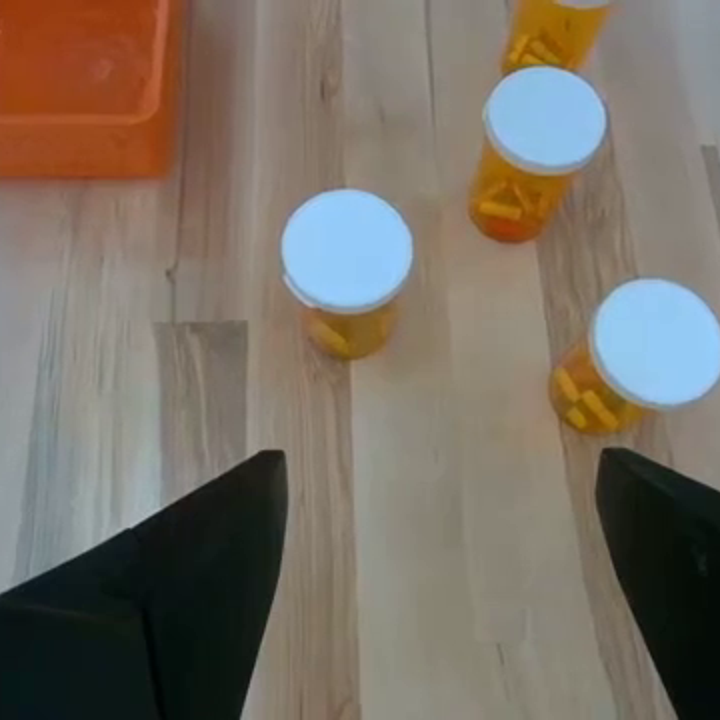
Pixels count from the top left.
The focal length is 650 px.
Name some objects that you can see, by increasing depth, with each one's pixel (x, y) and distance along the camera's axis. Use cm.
- orange pill bottle: [347, 255], 22.0 cm
- orange pill bottle: [543, 125], 24.1 cm

